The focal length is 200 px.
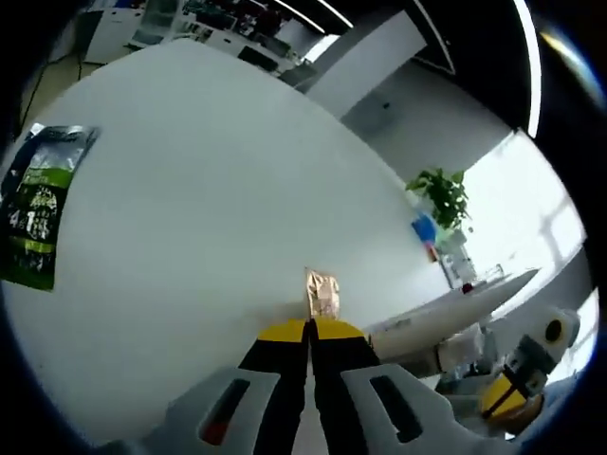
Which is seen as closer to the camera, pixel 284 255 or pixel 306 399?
pixel 306 399

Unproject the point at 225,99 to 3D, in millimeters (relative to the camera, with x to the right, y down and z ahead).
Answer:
(-153, -241, 299)

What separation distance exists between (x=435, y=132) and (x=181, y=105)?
304.2 cm

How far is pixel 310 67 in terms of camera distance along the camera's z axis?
153.4 centimetres

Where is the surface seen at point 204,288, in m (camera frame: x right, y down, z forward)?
(-0.071, 0.042, 0.122)

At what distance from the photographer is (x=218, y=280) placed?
0.13 meters

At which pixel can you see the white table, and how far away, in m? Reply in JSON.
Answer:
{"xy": [199, 218], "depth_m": 0.149}

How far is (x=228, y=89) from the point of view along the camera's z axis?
0.33 metres

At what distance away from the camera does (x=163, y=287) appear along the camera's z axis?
101 millimetres

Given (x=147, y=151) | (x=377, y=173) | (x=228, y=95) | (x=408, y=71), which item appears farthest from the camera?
(x=408, y=71)

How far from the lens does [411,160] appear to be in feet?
7.99

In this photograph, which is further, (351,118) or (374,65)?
(351,118)

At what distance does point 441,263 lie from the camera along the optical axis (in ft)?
2.69

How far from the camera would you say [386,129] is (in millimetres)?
2746

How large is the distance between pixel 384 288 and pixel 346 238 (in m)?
0.10

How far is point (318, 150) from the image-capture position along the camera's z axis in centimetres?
44.5

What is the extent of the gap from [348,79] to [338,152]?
2.48m

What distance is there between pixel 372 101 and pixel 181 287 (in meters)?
3.84

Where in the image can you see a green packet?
(36,213)
